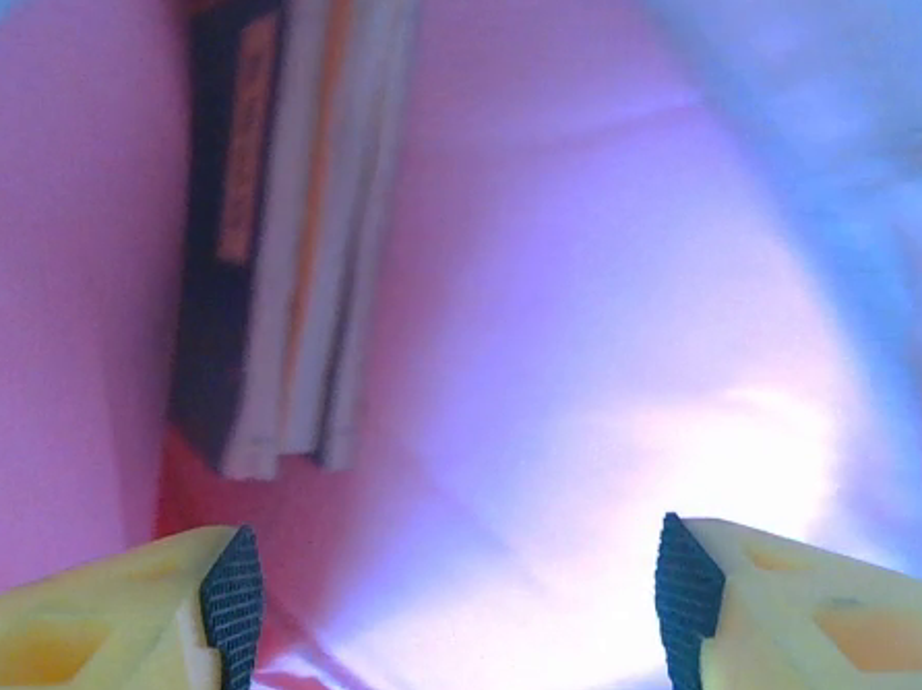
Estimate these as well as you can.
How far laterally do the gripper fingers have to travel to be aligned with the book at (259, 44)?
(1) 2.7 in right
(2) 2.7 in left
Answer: 2
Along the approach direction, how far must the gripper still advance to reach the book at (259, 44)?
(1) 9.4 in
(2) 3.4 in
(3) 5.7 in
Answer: 1
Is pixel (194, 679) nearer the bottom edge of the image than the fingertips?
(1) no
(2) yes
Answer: 2
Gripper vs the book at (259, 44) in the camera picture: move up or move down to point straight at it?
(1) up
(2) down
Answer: 1
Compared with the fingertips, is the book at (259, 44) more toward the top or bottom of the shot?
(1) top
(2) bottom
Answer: 1
